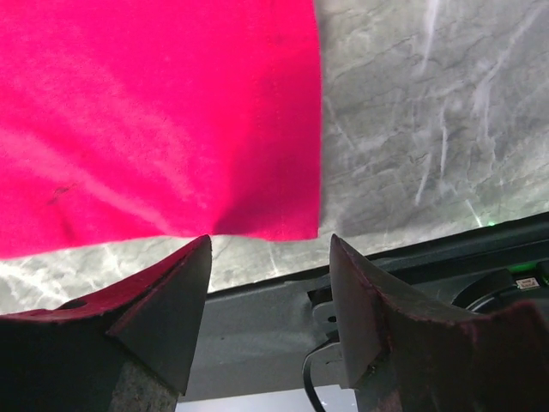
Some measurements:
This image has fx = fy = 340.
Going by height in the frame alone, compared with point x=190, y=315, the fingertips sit higher.
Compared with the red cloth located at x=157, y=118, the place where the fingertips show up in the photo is lower.
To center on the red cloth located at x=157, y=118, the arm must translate left.
